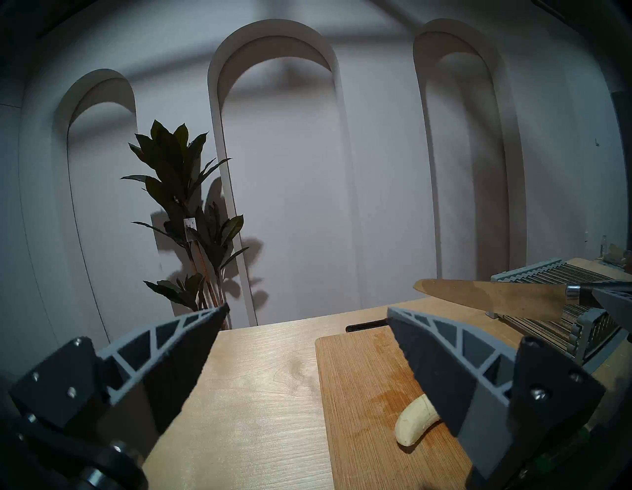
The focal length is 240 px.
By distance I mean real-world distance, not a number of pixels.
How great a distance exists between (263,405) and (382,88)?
65.81 inches

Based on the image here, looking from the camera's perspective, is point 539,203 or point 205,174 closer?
point 205,174

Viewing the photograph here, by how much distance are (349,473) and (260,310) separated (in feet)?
5.36

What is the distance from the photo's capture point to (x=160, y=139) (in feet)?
3.39

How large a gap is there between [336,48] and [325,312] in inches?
69.90

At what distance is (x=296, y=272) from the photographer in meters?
1.73

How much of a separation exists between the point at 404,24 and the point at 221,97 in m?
1.32

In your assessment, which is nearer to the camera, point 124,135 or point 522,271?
point 522,271

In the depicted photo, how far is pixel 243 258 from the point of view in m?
1.67

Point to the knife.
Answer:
[492, 296]

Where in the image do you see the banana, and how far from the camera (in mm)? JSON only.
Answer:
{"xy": [415, 423], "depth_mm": 221}

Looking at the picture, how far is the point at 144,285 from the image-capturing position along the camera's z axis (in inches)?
65.56

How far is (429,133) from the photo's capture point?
1.63 m

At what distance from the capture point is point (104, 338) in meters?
1.69

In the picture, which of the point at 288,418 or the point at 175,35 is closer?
the point at 288,418

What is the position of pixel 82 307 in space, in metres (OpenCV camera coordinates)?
(-1.727, 0.488, 1.525)

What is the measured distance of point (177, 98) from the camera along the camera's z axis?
51.58 inches

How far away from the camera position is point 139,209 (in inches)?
62.12

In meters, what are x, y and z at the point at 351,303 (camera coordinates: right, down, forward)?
(0.310, 0.453, 1.787)
